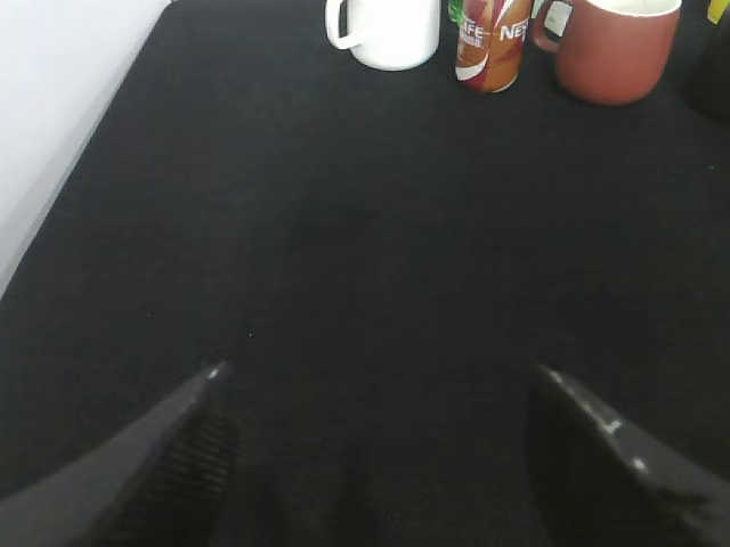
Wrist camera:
<question>Where along the depth axis is the spot at (282, 377), counting from the camera? Answer in inches. Roughly is fine. Leave out the unit.</question>
<answer>13</answer>
<question>What's the distance from my viewpoint to the spot at (129, 347)? Answer in inches. Roughly is fine. Leave out the unit.</question>
<answer>13</answer>
<question>Tell me the distance from the camera to the spot at (503, 339). Answer in inches. Roughly is fine. Leave out the unit.</question>
<answer>13</answer>
